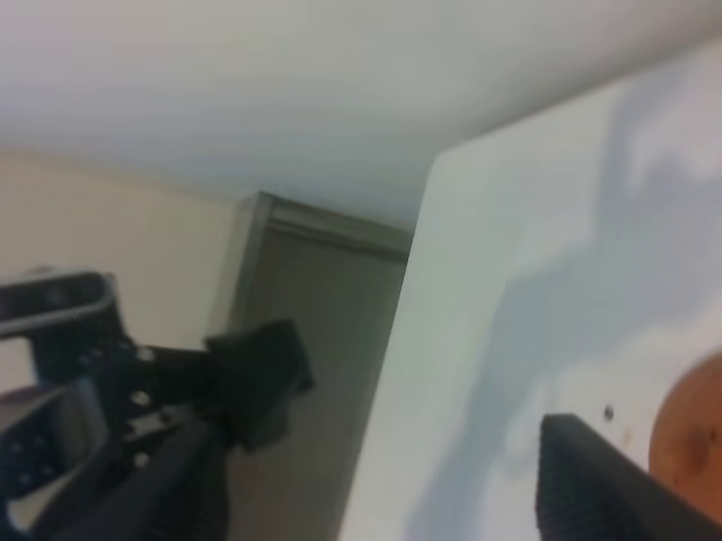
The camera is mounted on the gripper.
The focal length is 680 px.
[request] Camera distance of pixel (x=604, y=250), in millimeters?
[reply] 443 mm.
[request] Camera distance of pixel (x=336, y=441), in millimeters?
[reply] 1642 mm.
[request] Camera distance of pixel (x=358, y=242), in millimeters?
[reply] 1588 mm.
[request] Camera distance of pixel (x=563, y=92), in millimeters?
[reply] 620 mm.
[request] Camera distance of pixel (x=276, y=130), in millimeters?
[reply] 921 mm.
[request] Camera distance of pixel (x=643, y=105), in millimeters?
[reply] 445 mm.
